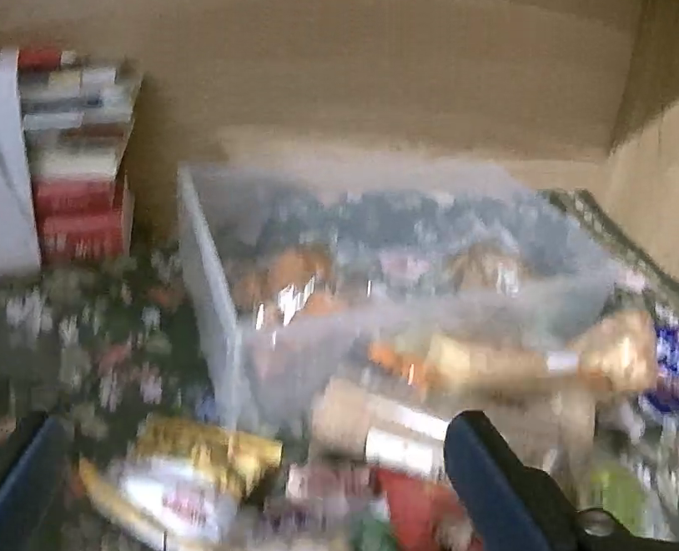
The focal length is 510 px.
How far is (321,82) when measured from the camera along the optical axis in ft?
1.342

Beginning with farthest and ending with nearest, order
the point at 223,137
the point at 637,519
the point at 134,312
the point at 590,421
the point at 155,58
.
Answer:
1. the point at 223,137
2. the point at 155,58
3. the point at 134,312
4. the point at 590,421
5. the point at 637,519

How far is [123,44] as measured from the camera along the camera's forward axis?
0.340 m

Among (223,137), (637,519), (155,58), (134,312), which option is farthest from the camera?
(223,137)

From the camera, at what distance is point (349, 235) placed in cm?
39.8

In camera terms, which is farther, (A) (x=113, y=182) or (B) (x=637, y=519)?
(A) (x=113, y=182)

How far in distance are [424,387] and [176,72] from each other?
0.305 meters

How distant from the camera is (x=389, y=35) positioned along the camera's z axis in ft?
1.313

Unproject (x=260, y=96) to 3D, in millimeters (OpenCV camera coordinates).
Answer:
(-62, -148, 401)

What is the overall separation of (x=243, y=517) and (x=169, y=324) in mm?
139

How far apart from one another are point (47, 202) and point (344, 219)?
0.214 metres

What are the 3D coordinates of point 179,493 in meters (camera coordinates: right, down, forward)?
(-0.059, 0.085, 0.178)

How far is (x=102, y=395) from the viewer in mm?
245

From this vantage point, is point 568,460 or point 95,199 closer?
point 568,460

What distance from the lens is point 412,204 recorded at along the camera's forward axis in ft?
1.347

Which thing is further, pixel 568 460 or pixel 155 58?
pixel 155 58

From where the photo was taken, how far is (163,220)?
41.5 centimetres

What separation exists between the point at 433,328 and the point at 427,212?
0.210 metres

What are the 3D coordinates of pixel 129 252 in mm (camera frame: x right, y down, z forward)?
(-151, -17, 350)

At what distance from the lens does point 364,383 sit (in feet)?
0.721

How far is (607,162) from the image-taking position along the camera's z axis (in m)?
0.537

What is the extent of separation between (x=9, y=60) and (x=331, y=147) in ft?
0.920
